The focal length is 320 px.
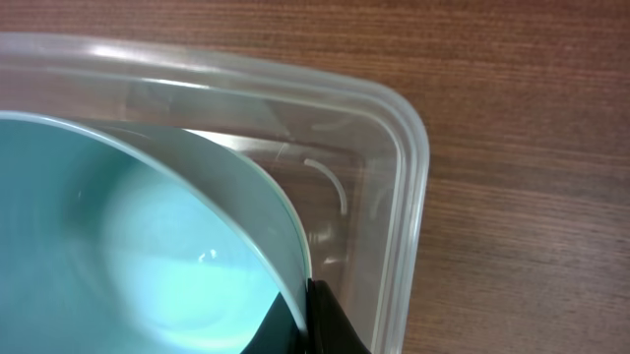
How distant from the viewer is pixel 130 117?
209 millimetres

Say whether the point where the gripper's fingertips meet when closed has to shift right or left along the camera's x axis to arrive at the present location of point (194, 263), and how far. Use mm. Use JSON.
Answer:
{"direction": "left", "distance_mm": 52}

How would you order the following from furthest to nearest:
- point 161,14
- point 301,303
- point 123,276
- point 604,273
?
1. point 161,14
2. point 604,273
3. point 123,276
4. point 301,303

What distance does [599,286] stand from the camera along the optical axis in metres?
0.17

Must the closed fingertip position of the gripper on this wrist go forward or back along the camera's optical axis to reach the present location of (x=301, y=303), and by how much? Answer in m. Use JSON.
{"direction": "back", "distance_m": 0.019}

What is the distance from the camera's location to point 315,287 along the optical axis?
83mm

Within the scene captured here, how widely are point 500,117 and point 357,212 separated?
0.318ft

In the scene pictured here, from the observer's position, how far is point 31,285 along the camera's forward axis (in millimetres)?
116

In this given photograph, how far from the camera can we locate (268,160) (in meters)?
0.20

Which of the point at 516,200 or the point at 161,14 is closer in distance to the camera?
the point at 516,200

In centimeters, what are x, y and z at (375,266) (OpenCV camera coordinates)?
(3.7, 5.3, 18.7)

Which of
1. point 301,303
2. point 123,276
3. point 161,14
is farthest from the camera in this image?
point 161,14

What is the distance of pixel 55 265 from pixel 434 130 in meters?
0.19

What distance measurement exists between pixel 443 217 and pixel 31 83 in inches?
11.27

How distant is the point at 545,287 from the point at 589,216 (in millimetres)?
46

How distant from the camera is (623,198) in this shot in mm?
171

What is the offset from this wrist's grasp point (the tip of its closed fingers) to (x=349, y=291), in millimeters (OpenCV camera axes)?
(22, 33, 92)

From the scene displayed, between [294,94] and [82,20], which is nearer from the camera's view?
[294,94]

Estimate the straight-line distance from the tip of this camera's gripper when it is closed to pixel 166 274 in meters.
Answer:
0.08

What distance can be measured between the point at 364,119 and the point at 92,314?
0.16 meters

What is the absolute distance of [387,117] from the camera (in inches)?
7.29

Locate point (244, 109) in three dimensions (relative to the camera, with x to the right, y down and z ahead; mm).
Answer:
(-41, -40, 195)

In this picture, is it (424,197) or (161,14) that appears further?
(161,14)

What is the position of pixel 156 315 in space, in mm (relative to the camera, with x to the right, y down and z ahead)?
(-70, 63, 142)

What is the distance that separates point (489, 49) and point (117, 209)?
0.21 meters

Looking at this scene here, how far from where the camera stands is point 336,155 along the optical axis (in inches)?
7.50

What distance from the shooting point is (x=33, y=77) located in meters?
0.22
